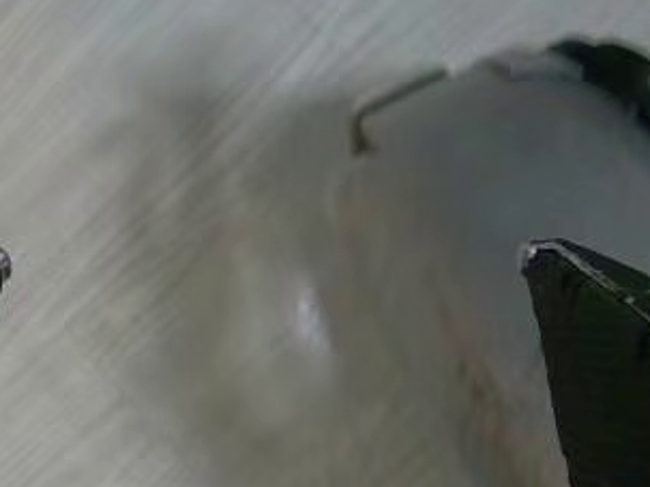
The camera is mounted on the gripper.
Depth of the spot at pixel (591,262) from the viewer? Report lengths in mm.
Somewhere near 106 millimetres.

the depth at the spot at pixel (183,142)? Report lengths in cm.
Estimated at 47.7 centimetres.

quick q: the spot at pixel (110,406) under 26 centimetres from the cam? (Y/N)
N

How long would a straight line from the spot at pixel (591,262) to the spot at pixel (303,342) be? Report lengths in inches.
~15.0 inches

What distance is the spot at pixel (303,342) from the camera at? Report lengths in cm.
Somewhere near 48.2 centimetres.

